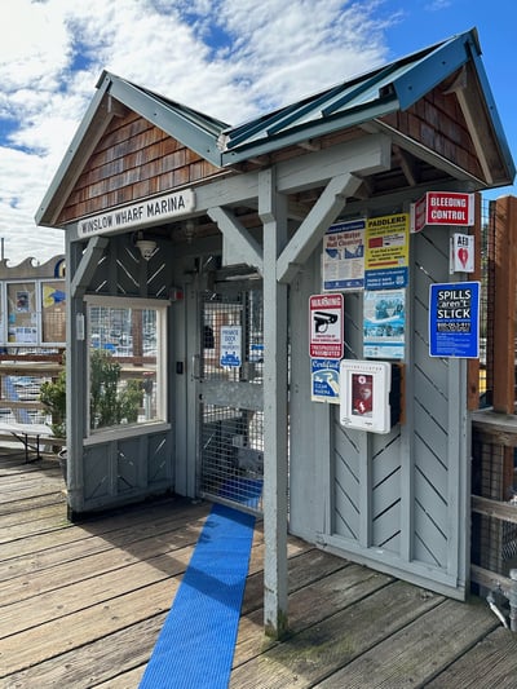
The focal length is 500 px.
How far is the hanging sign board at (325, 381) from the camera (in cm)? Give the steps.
Edge pixels: (325, 359), (325, 402)
True size ≈ 29.7 cm
Size in the image = 402 - 359 = 43 px
Depth = focal length · true size / size in the image = 500 · 29.7 / 43 = 345.3 cm
